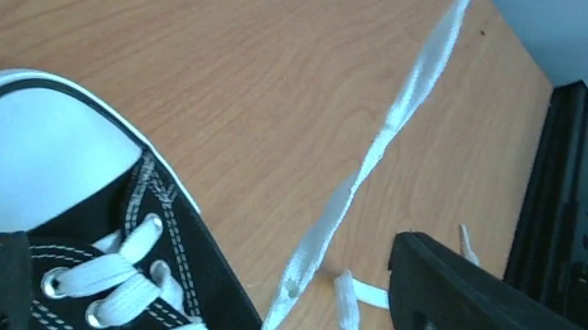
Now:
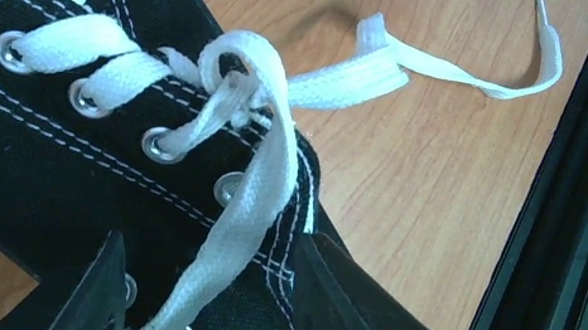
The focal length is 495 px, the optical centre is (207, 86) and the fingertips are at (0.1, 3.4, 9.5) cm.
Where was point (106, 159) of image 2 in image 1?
out of view
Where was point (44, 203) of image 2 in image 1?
out of view
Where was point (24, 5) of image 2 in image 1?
[152, 318]
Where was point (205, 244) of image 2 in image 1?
out of view
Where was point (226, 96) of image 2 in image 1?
out of view
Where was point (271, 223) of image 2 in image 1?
out of view
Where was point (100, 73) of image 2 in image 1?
out of view
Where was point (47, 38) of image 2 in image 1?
out of view
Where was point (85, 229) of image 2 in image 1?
out of view
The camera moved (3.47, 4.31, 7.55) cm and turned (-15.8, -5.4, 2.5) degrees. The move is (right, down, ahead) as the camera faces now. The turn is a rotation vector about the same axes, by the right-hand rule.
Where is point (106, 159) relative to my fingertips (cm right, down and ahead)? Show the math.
Match in image 1: out of view, so can't triangulate
Depth ≈ 10.4 cm
Right of the camera = (x - centre x) × depth / focal length = (106 - 207) × 10.4 / 495 = -2.1 cm
Down from the camera = (y - centre y) × depth / focal length = (159 - 86) × 10.4 / 495 = 1.5 cm
Offset = (right, down, depth) - fingertips = (-2.1, 1.5, 10.4) - (0.1, 3.4, 9.5) = (-2.2, -1.9, 0.9) cm
Between the fingers? no
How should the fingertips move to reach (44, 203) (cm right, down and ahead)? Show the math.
Match in image 1: out of view, so can't triangulate
Depth ≈ 10.1 cm
Right of the camera = (x - centre x) × depth / focal length = (44 - 207) × 10.1 / 495 = -3.3 cm
Down from the camera = (y - centre y) × depth / focal length = (203 - 86) × 10.1 / 495 = 2.4 cm
Offset = (right, down, depth) - fingertips = (-3.3, 2.4, 10.1) - (0.1, 3.4, 9.5) = (-3.4, -1.0, 0.6) cm
Between the fingers? maybe
